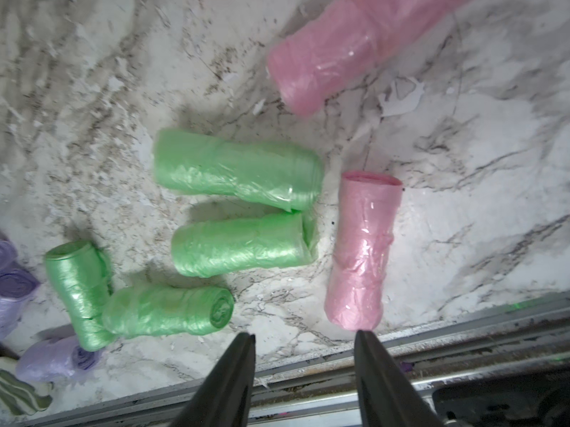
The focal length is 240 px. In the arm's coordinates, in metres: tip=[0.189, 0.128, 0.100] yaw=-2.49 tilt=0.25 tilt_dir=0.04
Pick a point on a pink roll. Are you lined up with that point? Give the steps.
Pink roll: pixel (362, 251)
Spot straight below the gripper: (326, 240)
Gap right in the image ≈ 0.025 m
Gap up in the image ≈ 0.012 m (measured parallel to the ground, though from here the point appears below the landing spot)
Image right, in the arm's axes = (cos(yaw), sin(yaw)) = (cos(-2.49), sin(-2.49)) = (-0.795, -0.606)
Image up, in the arm's axes = (-sin(yaw), cos(yaw)) = (0.606, -0.795)
Move = gap right * image right + gap up * image up = 0.025 * (-0.795, -0.606) + 0.012 * (0.606, -0.795) = (-0.013, -0.025) m
Target = tip + move = (0.189, 0.128) + (-0.013, -0.025) = (0.176, 0.103) m
Length of the move = sqrt((-0.013)^2 + (-0.025)^2) = 0.028 m
Lined up (within 0.02 m)? 0.028 >= 0.02, so no
